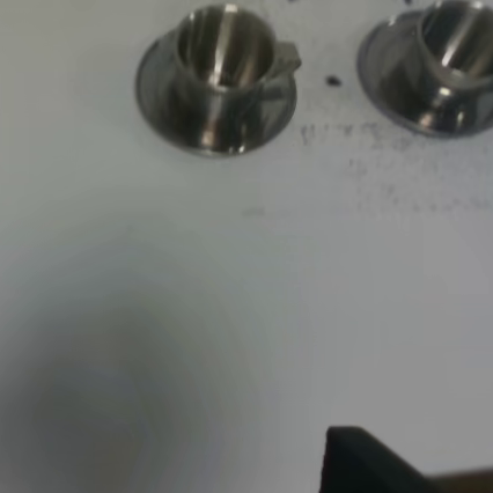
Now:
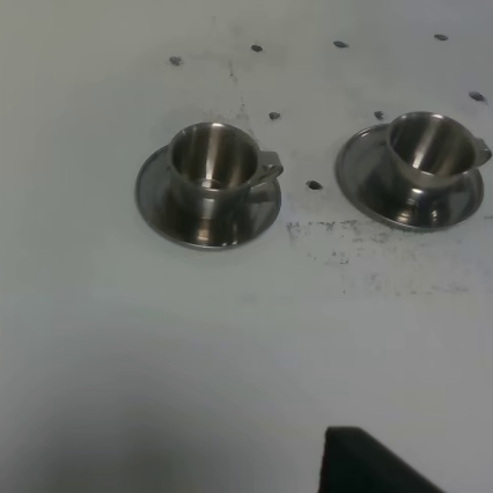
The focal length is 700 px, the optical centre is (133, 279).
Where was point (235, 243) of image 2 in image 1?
[243, 149]
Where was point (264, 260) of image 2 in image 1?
[274, 168]
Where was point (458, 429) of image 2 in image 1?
[469, 356]
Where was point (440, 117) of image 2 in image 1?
[479, 7]
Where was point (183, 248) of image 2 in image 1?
[186, 154]
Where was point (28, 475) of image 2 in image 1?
[19, 399]
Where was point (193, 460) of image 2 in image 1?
[192, 385]
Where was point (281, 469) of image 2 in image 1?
[283, 396]
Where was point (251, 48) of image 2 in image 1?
out of view
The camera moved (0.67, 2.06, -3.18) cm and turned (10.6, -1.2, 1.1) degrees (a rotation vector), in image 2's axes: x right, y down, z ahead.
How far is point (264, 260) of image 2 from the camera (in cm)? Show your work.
In image 1: (274, 168)
Lens distortion: small
Corrected for the turn = (274, 168) rotated by (-10.6, 1.2, -1.1) degrees = (287, 295)
Disparity in y = 295 − 260 = 35 px
Pixels from centre = 295 − 279 = 16 px
Depth = (focal length × move down − pixels from centre × move ahead) / disparity = (700 × 2.06 − 16 × (-3.18)) / 35 = (1442 − (-50.88)) / 35 = 1492.88 / 35 = 42.7 cm
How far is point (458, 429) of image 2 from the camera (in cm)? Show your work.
In image 1: (469, 356)
Lens distortion: small
Corrected for the turn = (469, 356) rotated by (-10.6, 1.2, -1.1) degrees = (503, 486)
Disparity in y = 486 − 429 = 57 px
Pixels from centre = 486 − 279 = 207 px
Depth = (focal length × move down − pixels from centre × move ahead) / disparity = (700 × 2.06 − 207 × (-3.18)) / 57 = (1442 − (-658.26)) / 57 = 2100.26 / 57 = 36.8 cm
